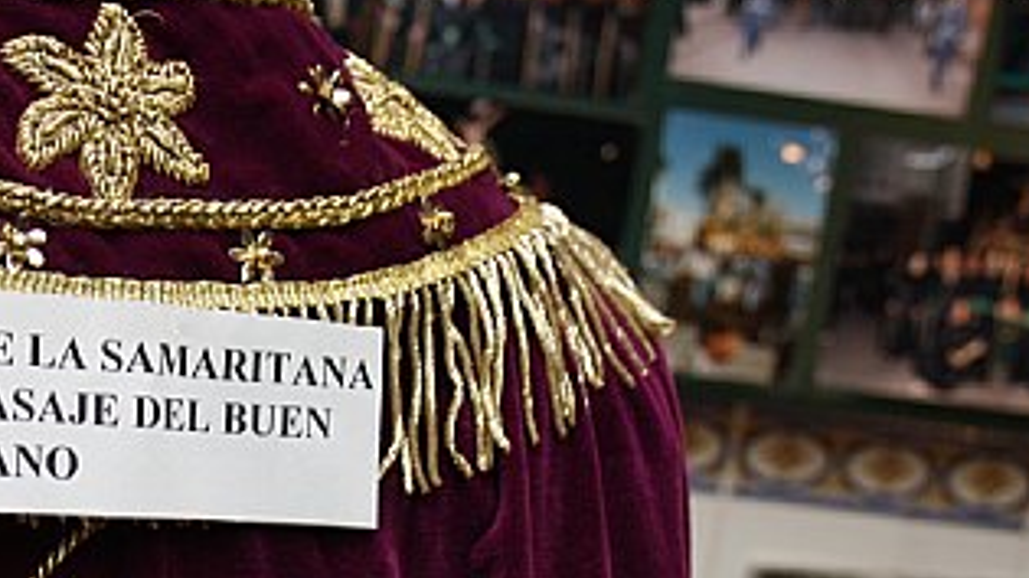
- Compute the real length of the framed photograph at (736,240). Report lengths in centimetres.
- 14cm
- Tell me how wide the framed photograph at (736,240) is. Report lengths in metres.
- 0.09m
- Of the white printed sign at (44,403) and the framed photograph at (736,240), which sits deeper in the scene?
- The framed photograph
